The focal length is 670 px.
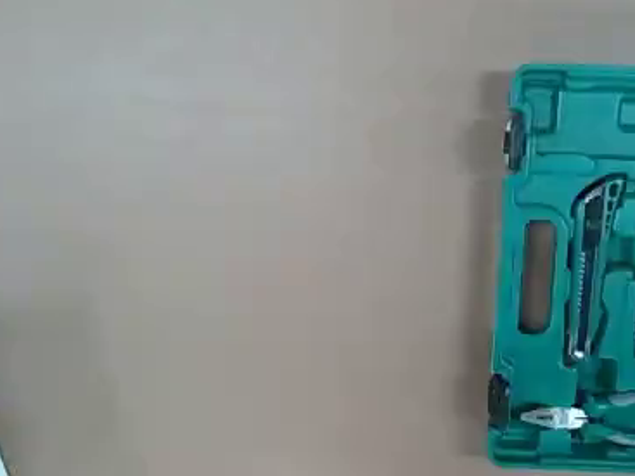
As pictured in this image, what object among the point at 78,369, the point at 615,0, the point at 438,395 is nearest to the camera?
the point at 615,0

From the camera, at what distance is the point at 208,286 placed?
0.629 metres

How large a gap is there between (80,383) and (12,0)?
34.3 cm

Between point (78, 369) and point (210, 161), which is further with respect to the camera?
point (78, 369)

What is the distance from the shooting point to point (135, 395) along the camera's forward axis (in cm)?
65.2

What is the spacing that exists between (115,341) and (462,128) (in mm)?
375

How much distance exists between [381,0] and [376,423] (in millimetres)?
377

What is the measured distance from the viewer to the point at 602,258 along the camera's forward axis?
0.558 m

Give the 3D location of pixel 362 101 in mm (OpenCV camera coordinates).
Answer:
(40, -117, 592)

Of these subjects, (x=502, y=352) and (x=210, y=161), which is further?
(x=210, y=161)

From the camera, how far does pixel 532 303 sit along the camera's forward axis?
0.573 metres

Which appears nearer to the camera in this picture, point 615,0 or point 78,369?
point 615,0

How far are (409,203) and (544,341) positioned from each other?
0.172 m

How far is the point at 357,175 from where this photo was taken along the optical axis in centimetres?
60.0

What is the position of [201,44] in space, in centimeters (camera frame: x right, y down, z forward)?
(-9.7, -16.5, 60.4)

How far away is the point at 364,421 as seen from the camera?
0.625m

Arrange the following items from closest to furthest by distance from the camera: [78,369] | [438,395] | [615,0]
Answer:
[615,0] → [438,395] → [78,369]

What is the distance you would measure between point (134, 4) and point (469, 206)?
1.101 ft

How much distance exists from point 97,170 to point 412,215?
0.283 meters

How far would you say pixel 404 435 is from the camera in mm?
622

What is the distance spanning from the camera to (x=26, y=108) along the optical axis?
0.631 metres

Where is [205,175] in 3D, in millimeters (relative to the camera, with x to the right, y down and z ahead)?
(-98, -54, 617)

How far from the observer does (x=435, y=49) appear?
0.579 meters
